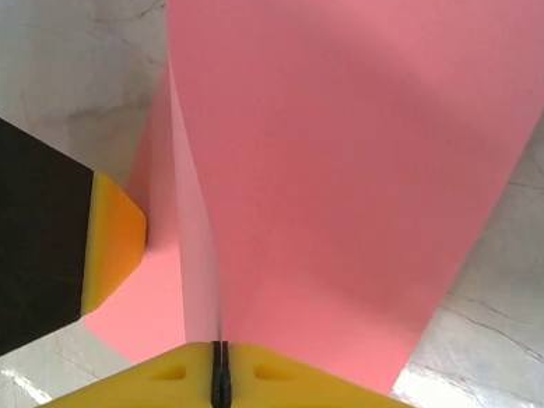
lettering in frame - no
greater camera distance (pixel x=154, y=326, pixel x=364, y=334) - pixel x=154, y=326
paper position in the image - x=374, y=78
